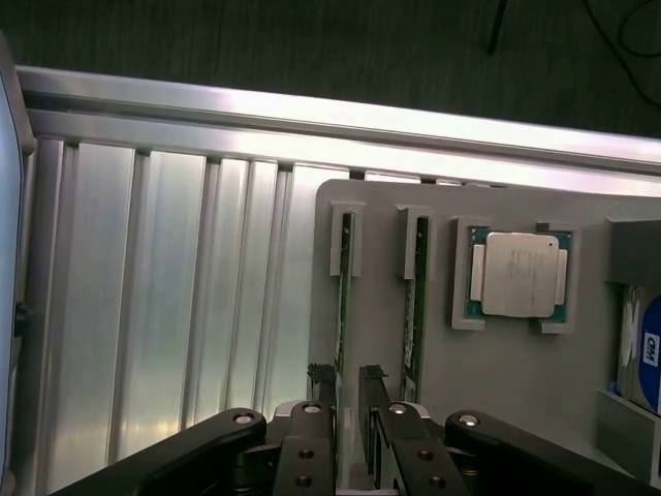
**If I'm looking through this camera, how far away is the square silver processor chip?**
Its depth is about 20.6 centimeters.

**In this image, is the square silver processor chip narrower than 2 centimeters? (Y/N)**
N

